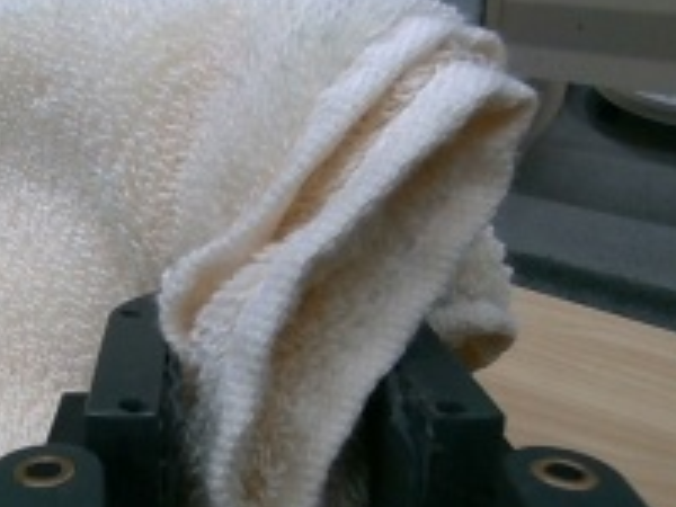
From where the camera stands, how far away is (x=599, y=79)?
1391 mm

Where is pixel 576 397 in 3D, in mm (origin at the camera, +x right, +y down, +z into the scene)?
(129, 81, 435)

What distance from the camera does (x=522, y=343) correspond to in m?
0.47

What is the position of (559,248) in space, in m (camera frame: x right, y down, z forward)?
(0.416, -0.006, 1.533)

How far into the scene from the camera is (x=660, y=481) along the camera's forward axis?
38.9 centimetres

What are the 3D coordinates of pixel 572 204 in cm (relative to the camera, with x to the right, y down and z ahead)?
(47.3, -9.8, 165.5)

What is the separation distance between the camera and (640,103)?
182.4 cm

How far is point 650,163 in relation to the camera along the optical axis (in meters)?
1.77

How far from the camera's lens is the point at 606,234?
5.148 feet

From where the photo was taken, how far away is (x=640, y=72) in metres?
1.36

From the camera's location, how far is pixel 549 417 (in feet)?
1.39

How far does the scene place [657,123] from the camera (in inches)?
75.67
